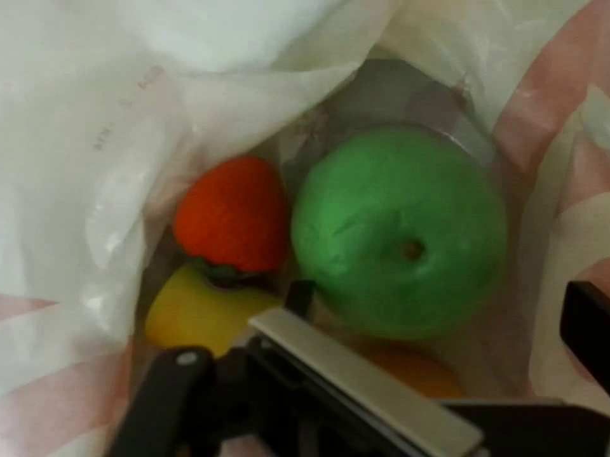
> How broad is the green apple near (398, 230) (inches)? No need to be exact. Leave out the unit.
3
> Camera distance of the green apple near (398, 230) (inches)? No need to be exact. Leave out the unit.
6
